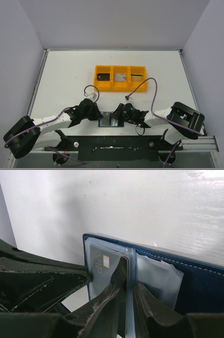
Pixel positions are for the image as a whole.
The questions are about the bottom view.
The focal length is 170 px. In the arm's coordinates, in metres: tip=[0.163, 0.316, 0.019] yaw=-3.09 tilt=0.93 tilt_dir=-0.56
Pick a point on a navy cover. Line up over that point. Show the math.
Navy cover: pixel (205, 285)
Going straight down, the gripper lands at: (127, 285)
Gap right in the picture ≈ 0.061 m
Gap up in the picture ≈ 0.022 m
Picture right, in the arm's axes = (cos(yaw), sin(yaw)) = (cos(-3.09), sin(-3.09)) = (-0.999, -0.052)
Picture up, in the arm's axes = (-sin(yaw), cos(yaw)) = (0.052, -0.999)
Move = gap right · picture right + gap up · picture up = 0.061 · (-0.999, -0.052) + 0.022 · (0.052, -0.999) = (-0.060, -0.025) m
Goal = tip + move = (0.163, 0.316) + (-0.060, -0.025) = (0.103, 0.291) m
Distance to move = √((-0.060)² + (-0.025)²) = 0.065 m
Already lined up (within 0.02 m)? 0.065 ≥ 0.02, so no
